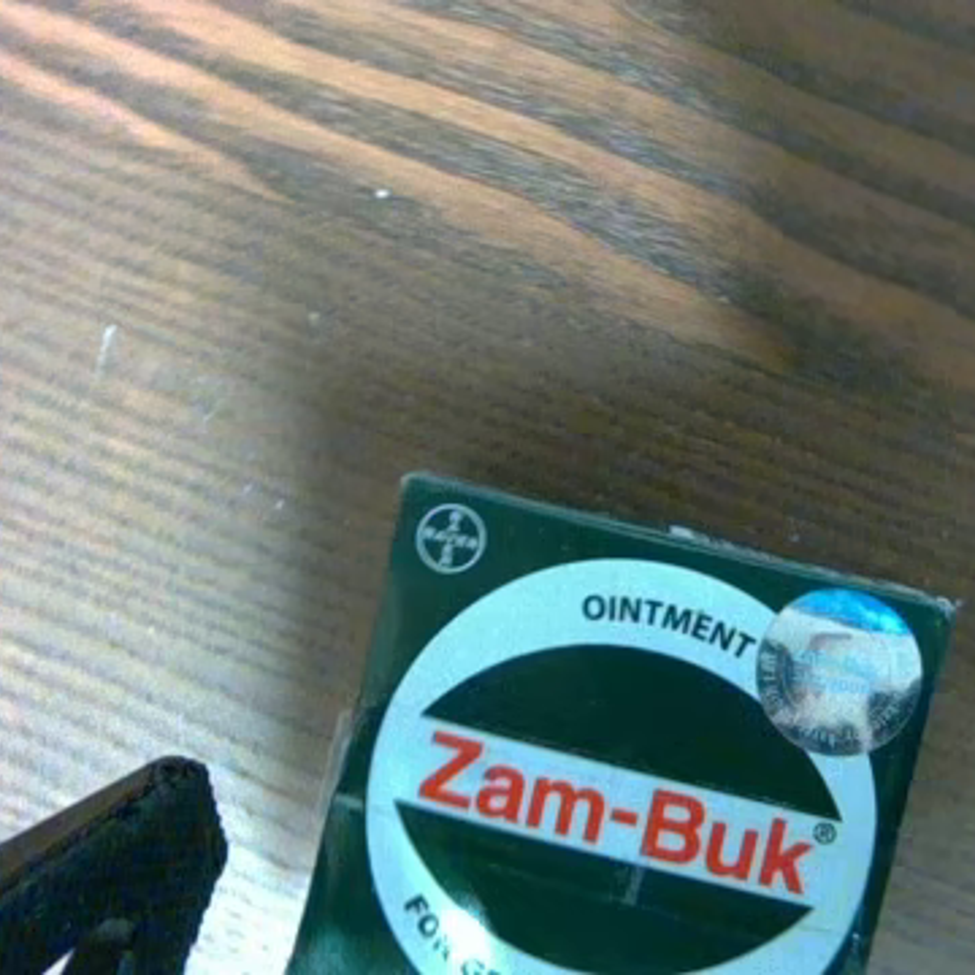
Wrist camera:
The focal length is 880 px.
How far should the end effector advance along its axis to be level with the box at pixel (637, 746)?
About 6 mm.
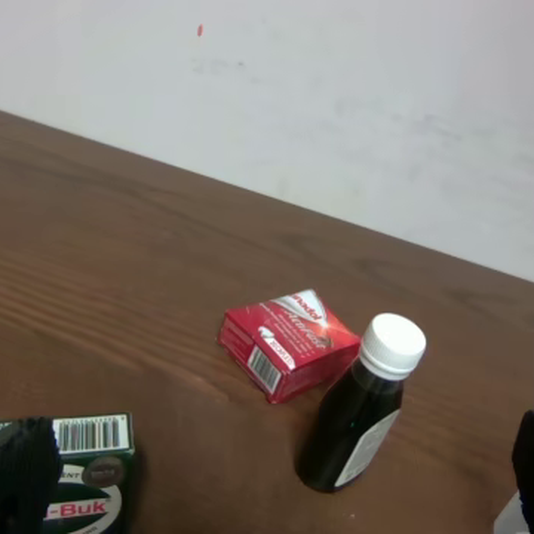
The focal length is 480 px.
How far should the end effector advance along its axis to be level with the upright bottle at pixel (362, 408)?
About 126 mm.
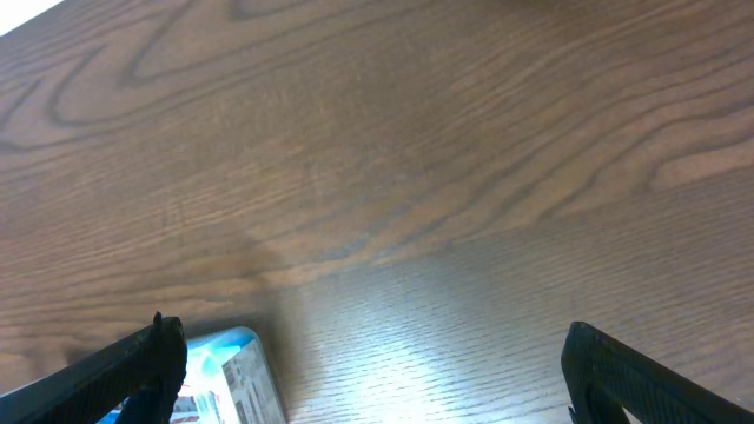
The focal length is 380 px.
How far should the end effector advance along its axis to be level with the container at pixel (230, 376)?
About 154 mm.
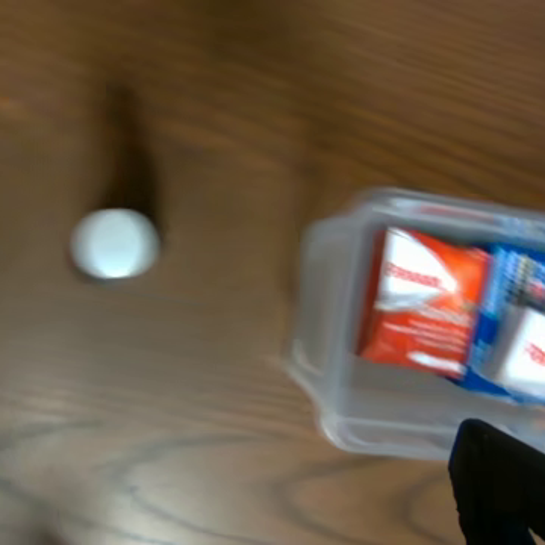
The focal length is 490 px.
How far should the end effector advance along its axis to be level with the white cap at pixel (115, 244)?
About 168 mm.
